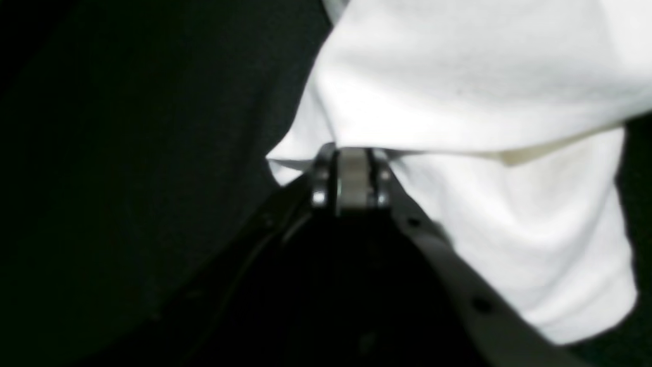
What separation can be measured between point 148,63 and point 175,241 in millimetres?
147

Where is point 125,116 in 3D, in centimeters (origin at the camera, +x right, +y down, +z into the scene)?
(-15.3, -5.1, 27.5)

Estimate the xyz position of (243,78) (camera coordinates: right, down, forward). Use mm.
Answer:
(-51, -65, 219)

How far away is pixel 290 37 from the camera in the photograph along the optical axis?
207mm

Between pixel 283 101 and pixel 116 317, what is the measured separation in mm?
172

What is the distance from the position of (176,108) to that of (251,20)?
7.8 centimetres

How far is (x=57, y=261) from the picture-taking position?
0.268m

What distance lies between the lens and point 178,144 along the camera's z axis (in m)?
0.236

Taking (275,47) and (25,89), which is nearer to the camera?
(275,47)

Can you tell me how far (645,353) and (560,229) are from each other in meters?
0.049

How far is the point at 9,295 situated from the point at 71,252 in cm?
7.5

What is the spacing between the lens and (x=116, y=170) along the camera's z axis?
0.869 feet

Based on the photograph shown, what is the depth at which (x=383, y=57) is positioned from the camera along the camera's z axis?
0.118 m

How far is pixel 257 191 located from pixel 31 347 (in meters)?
0.217

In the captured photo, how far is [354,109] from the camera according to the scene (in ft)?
0.386

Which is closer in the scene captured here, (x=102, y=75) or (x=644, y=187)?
(x=644, y=187)

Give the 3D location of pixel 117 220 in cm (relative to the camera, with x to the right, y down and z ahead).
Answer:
(-14.6, 2.6, 25.0)

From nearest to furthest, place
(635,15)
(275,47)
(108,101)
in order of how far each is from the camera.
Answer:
(635,15) < (275,47) < (108,101)

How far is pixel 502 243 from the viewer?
4.07 inches

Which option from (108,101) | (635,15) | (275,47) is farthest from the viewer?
(108,101)

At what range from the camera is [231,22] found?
23.7 cm

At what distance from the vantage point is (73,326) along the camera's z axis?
239mm
